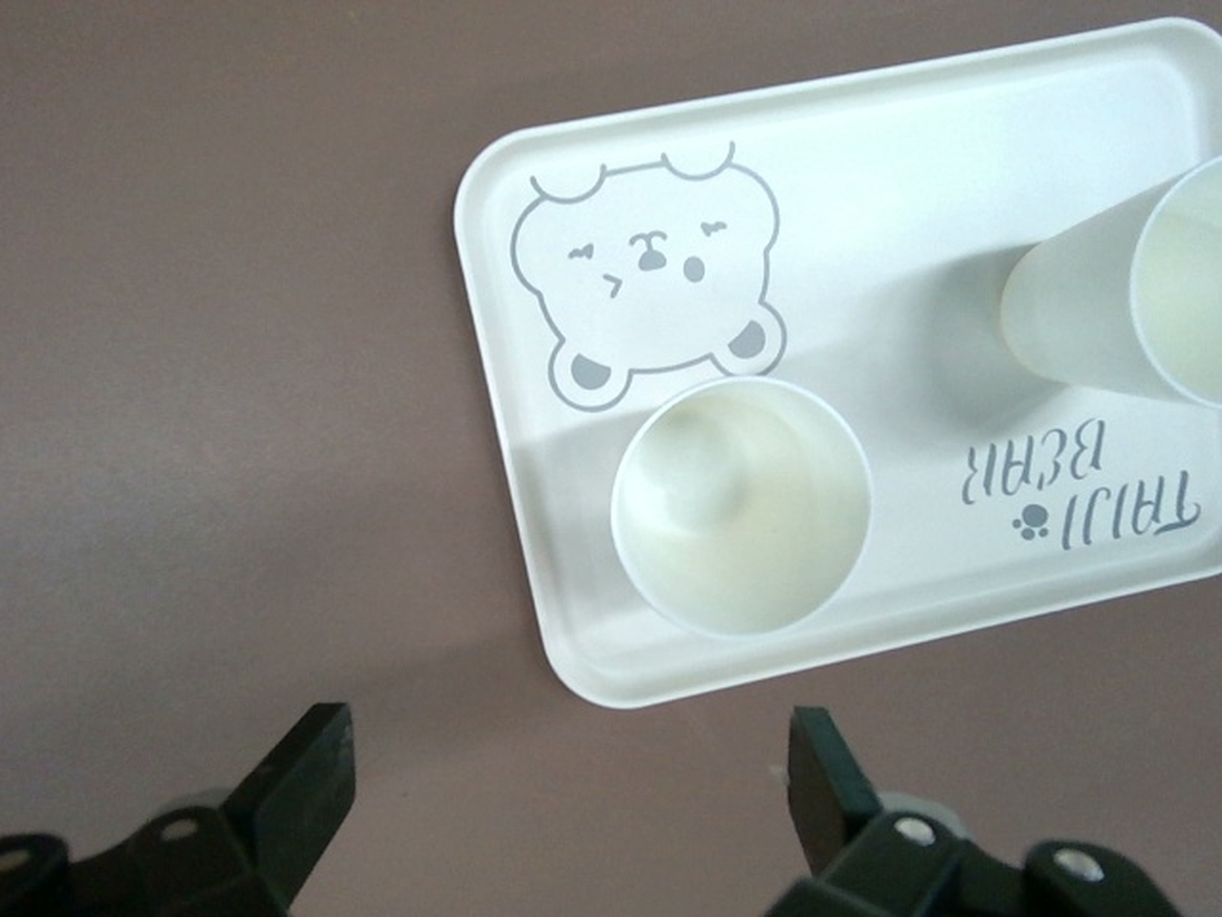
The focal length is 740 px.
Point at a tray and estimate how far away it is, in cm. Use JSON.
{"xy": [821, 234], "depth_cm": 28.7}
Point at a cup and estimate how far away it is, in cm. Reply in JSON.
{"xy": [739, 495], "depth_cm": 29.5}
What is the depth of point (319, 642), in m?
0.290
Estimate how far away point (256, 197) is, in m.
0.270
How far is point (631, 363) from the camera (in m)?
0.286
